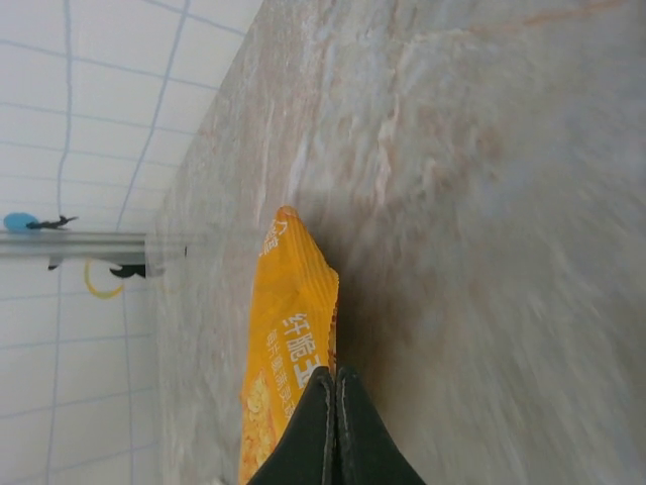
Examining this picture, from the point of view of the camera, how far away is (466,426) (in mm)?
117

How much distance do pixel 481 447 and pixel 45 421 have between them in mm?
658

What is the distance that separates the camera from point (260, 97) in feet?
0.82

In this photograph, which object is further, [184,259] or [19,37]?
[184,259]

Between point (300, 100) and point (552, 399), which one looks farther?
point (300, 100)

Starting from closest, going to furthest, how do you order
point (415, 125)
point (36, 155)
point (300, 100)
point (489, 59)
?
point (489, 59), point (415, 125), point (300, 100), point (36, 155)

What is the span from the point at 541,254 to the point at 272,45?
203 mm

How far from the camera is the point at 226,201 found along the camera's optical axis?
0.30 meters

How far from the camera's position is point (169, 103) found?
0.37 m

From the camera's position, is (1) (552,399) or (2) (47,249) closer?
(1) (552,399)

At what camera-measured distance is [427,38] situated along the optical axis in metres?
0.13

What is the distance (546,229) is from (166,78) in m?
0.34

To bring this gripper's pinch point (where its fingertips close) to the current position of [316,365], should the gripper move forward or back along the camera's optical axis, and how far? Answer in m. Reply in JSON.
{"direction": "forward", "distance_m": 0.037}

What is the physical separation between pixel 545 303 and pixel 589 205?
0.085 feet

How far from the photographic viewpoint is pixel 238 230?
279 millimetres

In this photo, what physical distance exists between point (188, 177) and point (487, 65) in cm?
34.4

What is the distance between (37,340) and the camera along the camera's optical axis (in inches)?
22.84

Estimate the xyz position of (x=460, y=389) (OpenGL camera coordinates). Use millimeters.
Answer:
(41, -44, -119)

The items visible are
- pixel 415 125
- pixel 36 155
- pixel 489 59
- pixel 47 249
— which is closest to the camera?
pixel 489 59

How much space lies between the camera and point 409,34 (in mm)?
140

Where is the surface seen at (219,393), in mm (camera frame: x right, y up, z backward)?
(-85, -119, -312)

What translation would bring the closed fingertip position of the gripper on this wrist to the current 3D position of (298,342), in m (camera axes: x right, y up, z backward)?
(-0.012, -0.001, -0.047)

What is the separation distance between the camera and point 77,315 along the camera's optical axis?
616 millimetres

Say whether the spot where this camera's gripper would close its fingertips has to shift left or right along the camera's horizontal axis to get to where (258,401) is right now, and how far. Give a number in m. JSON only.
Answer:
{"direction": "left", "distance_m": 0.029}

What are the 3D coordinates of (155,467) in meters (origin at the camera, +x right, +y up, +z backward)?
(-0.266, -0.348, -0.607)

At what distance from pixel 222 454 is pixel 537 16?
1.087 feet

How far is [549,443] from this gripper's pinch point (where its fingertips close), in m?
0.06
